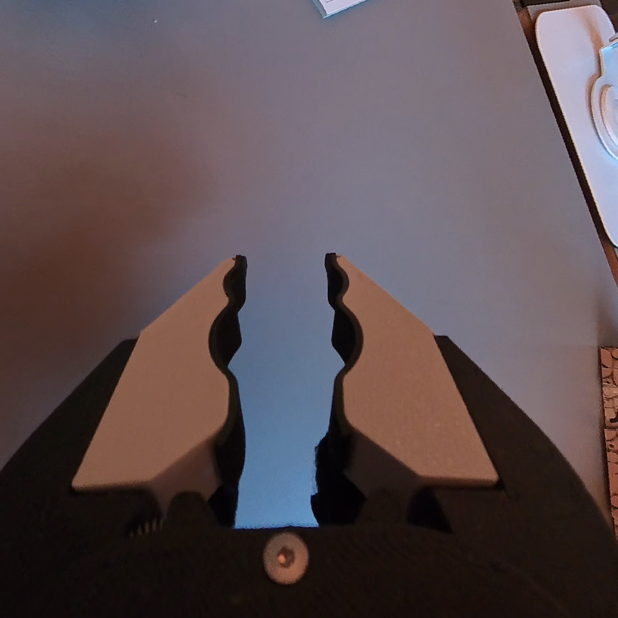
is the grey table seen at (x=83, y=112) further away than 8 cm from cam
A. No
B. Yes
B
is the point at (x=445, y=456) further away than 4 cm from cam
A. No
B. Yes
B
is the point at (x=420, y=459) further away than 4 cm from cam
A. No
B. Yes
B
